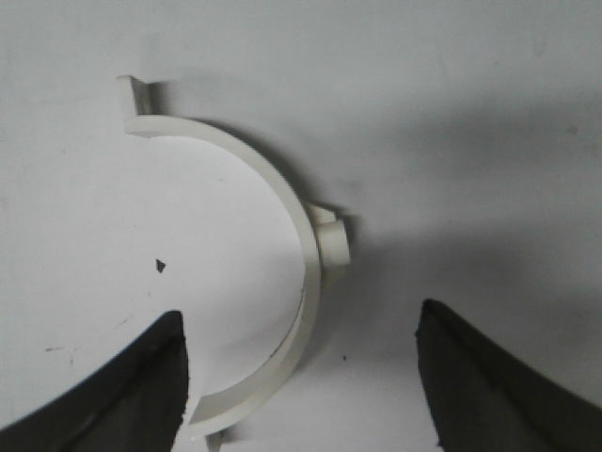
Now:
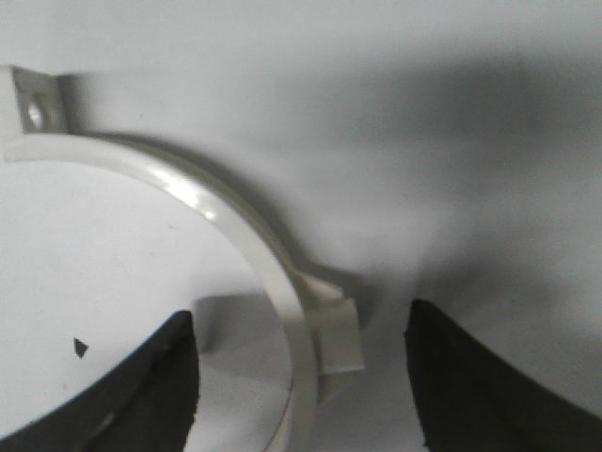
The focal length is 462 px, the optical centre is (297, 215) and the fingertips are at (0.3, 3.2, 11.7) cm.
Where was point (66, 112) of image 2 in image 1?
[152, 106]
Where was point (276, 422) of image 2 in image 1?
[293, 316]
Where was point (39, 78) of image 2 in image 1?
[141, 84]
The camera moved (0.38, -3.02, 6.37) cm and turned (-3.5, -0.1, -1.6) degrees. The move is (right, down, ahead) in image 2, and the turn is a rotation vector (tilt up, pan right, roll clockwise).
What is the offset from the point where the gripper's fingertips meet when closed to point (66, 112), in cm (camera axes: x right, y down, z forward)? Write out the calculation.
In image 1: (152, 106)
Lens distortion: small
Corrected for the turn = (152, 106) rotated by (3.5, 0.1, 1.6) degrees = (154, 72)
Parallax in x = 154 − 66 = 88 px
Pixels from centre = 154 − 297 = -143 px
Depth = (focal length × move right − pixels from centre × move ahead) ÷ parallax = (462 × 0.38 − (-143) × 6.37) ÷ 88 = (175.56 − (-910.91)) ÷ 88 = 1086.47 ÷ 88 = 12.3 cm
Right of the camera = (x − centre x) × depth ÷ focal length = (66 − 297) × 12.3 ÷ 462 = -6.2 cm
Down from the camera = (y − centre y) × depth ÷ focal length = (112 − 215) × 12.3 ÷ 462 = -2.7 cm
Offset = (right, down, depth) − fingertips = (-6.2, -2.7, 12.3) − (0.3, 3.2, 11.7) = (-6.5, -5.9, 0.6) cm
Would closing now pinch that exact spot? no
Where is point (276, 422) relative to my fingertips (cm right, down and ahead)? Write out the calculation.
In image 1: (293, 316)
Lens distortion: small
Corrected for the turn = (293, 316) rotated by (3.5, 0.1, 1.6) degrees = (291, 287)
Parallax in y = 287 − 422 = -135 px
Pixels from centre = 287 − 215 = 72 px
Depth = (focal length × move down − pixels from centre × move ahead) ÷ parallax = (462 × (-3.02) − 72 × 6.37) ÷ (-135) = (-1395.24 − 458.64) ÷ (-135) = -1853.88 ÷ (-135) = 13.7 cm
Right of the camera = (x − centre x) × depth ÷ focal length = (276 − 297) × 13.7 ÷ 462 = -0.6 cm
Down from the camera = (y − centre y) × depth ÷ focal length = (422 − 215) × 13.7 ÷ 462 = 6.1 cm
Offset = (right, down, depth) − fingertips = (-0.6, 6.1, 13.7) − (0.3, 3.2, 11.7) = (-0.9, 2.9, 2.0) cm
Would closing now pinch that exact spot? no
